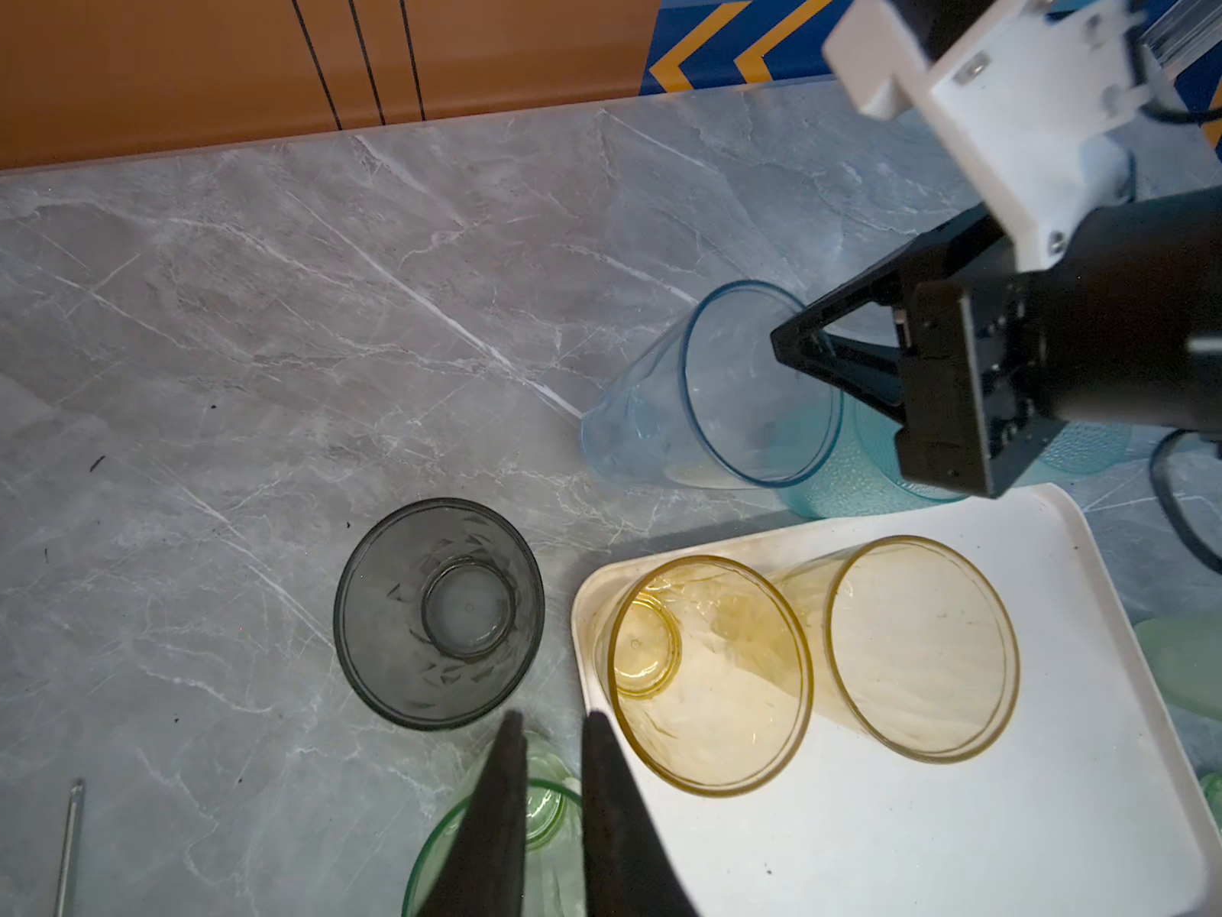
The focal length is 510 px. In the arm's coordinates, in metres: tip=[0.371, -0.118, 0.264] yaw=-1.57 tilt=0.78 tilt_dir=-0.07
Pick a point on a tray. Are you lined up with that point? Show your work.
Tray: at (1071, 823)
Going straight down, the gripper lands at: (529, 684)
Offset right in the image ≈ 0.353 m
Offset up in the image ≈ -0.093 m
Image right, in the arm's axes = (cos(yaw), sin(yaw)) = (cos(-1.57), sin(-1.57)) = (0.001, -1.000)
Image up, in the arm's axes = (-sin(yaw), cos(yaw)) = (1.000, 0.001)
Move = offset right × image right + offset up × image up = 0.353 × (0.001, -1.000) + (-0.093) × (1.000, 0.001) = (-0.093, -0.353) m
New position = tip + move = (0.371, -0.118) + (-0.093, -0.353) = (0.278, -0.471) m
Distance to move = √((-0.093)² + (-0.353)²) = 0.365 m
Lined up (within 0.02 m)? 0.365 ≥ 0.02, so no
